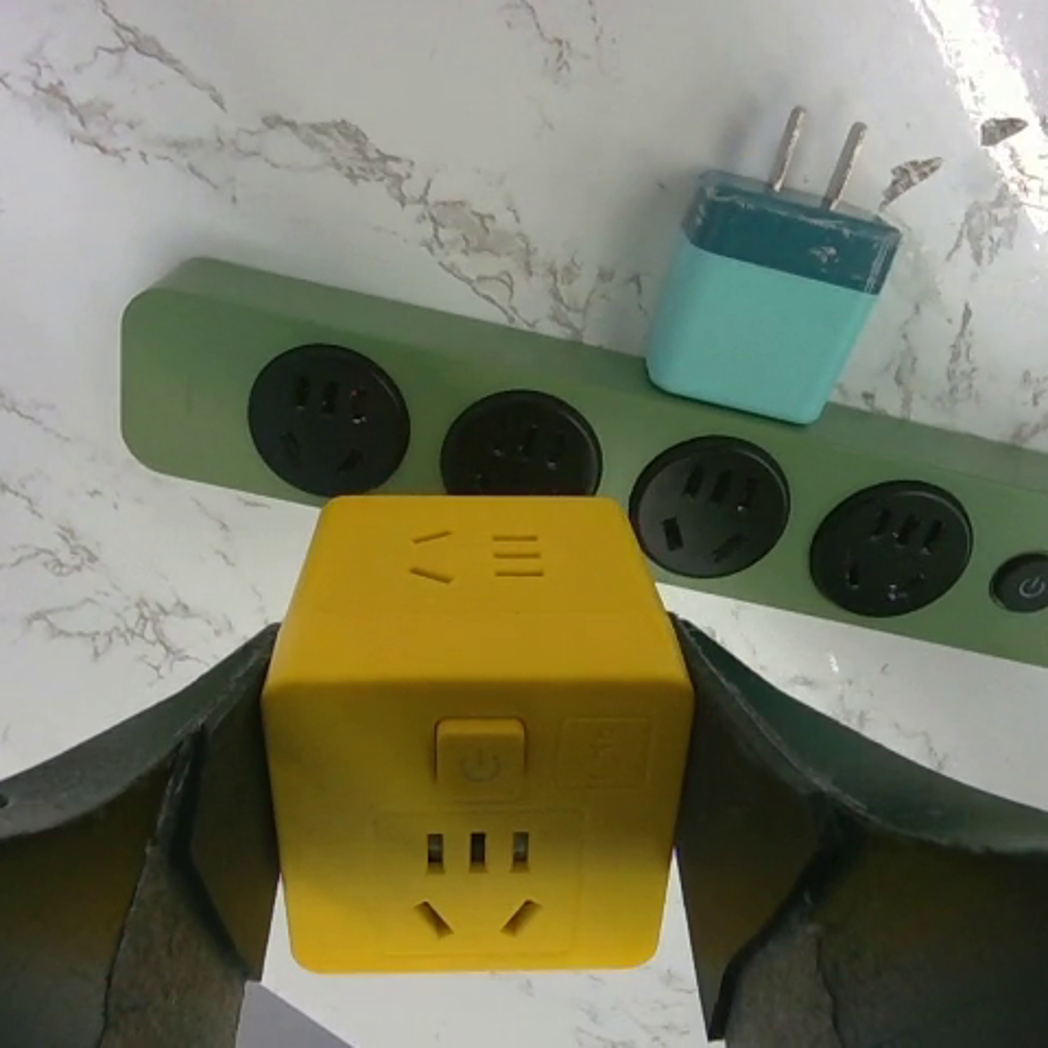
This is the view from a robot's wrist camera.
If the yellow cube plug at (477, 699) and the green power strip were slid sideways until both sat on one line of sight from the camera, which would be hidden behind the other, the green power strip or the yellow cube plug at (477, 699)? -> the green power strip
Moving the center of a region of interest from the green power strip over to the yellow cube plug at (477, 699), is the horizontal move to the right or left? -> left
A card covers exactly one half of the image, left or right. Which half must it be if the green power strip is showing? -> left
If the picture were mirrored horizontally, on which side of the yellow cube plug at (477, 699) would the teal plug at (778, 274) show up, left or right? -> left
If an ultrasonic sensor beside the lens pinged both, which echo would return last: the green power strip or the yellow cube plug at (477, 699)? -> the green power strip
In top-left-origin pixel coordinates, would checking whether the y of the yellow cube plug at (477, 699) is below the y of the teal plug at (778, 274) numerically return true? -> no
